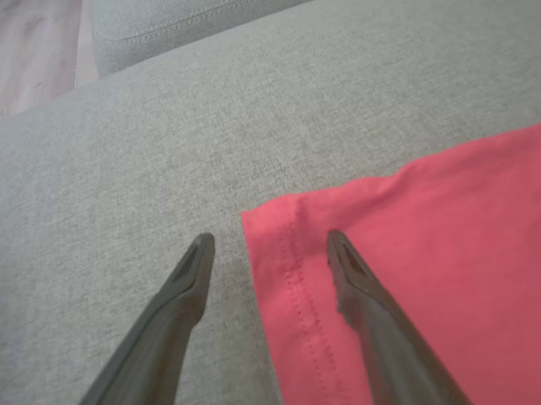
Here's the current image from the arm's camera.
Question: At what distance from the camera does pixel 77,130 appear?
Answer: 185 millimetres

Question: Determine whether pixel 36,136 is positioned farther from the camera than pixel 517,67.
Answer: yes

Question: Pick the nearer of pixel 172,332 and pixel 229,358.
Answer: pixel 172,332

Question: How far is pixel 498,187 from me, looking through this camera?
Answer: 104 millimetres

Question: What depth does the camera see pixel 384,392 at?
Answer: 63 millimetres

